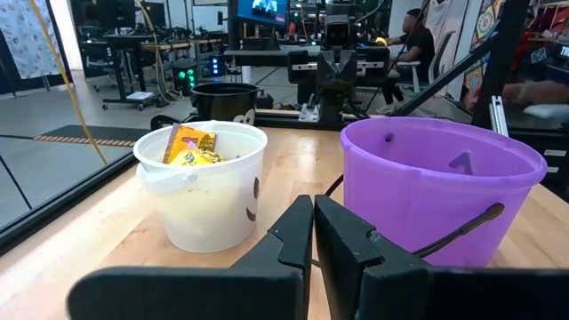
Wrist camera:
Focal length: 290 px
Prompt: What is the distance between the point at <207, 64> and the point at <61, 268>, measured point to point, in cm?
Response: The distance is about 499.3 cm.

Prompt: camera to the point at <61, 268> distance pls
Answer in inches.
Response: Depth: 11.9 in.

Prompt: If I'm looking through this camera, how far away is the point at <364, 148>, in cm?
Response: Roughly 35.5 cm from the viewpoint.

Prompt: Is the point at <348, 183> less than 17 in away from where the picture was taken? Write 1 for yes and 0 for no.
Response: 1

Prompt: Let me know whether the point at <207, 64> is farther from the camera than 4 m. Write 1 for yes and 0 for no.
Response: 1

